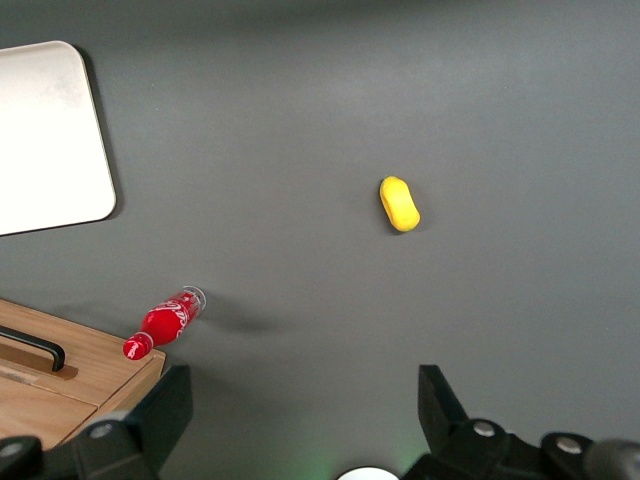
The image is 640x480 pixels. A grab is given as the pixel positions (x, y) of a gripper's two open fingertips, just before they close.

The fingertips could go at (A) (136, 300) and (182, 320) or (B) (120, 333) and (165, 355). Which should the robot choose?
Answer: B

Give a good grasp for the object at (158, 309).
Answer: [[124, 325], [168, 347]]

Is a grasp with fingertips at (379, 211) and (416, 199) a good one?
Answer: Yes

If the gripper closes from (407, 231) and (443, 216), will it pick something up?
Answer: No

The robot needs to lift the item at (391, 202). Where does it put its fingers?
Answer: [[378, 211], [415, 195]]

